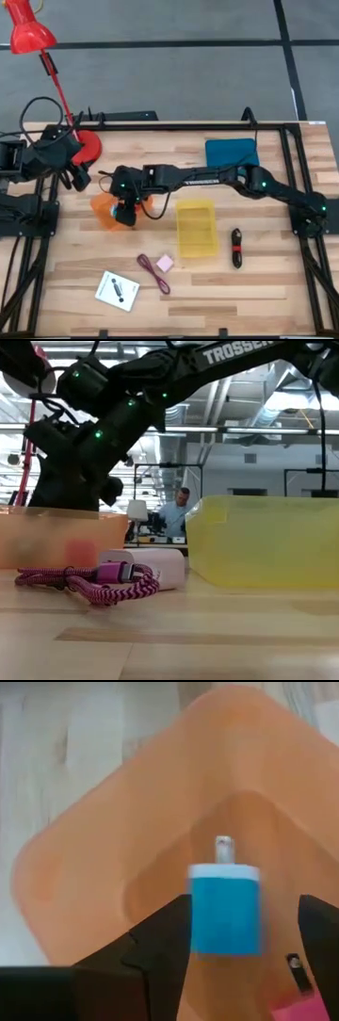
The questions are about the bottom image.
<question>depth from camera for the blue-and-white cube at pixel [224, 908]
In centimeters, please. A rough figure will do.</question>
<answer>13 centimeters or so.</answer>
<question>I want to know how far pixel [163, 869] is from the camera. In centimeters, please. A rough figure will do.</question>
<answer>I'd estimate 18 centimeters.</answer>
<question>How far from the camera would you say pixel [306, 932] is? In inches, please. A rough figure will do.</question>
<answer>Roughly 4 inches.</answer>
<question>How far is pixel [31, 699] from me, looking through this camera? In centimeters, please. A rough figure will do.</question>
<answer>Roughly 28 centimeters.</answer>
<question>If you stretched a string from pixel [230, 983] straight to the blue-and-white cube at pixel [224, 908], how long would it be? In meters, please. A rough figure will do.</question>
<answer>I'd say 0.05 meters.</answer>
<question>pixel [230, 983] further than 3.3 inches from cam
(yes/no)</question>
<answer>yes</answer>
